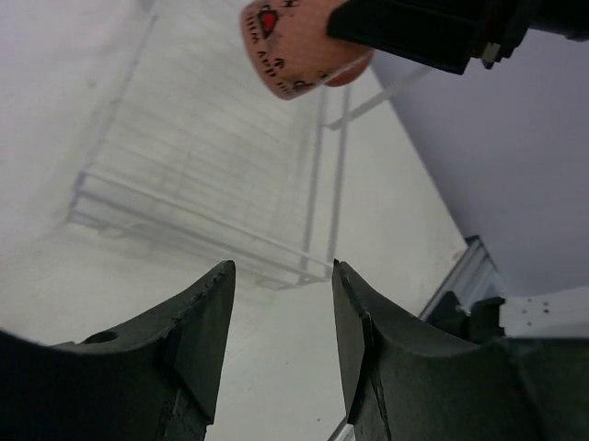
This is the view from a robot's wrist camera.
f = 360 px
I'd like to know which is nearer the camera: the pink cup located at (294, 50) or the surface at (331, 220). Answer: The pink cup located at (294, 50).
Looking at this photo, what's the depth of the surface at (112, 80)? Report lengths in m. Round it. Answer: 0.42 m.
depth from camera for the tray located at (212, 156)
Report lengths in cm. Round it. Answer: 47 cm.
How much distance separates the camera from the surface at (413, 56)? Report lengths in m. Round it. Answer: 0.20 m.
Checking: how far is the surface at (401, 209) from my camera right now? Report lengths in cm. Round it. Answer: 68 cm.
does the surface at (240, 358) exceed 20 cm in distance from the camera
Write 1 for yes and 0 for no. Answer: 1
